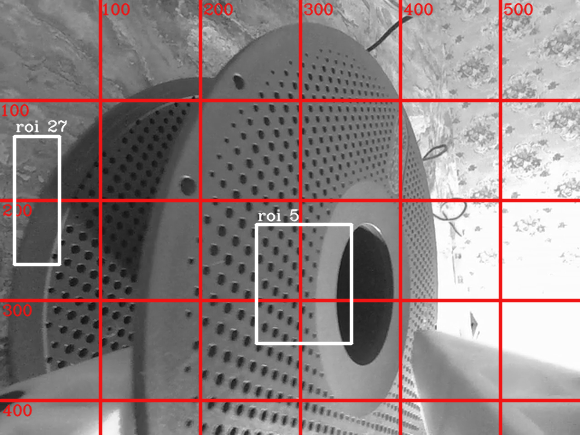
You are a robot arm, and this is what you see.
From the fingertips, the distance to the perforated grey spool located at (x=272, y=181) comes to 4.5 centimeters.
